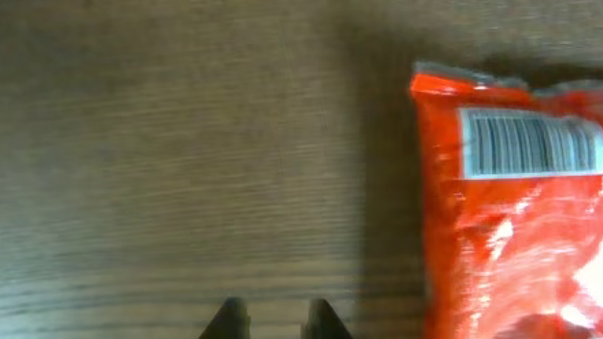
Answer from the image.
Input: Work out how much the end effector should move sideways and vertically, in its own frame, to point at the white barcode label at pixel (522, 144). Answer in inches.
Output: Move the gripper 2.7 in to the right and 0.9 in up.
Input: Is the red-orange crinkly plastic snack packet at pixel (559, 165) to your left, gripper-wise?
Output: No.
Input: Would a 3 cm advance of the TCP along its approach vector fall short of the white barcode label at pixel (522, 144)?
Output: Yes.
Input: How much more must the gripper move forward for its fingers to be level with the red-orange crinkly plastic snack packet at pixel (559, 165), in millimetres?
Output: Approx. 39 mm.
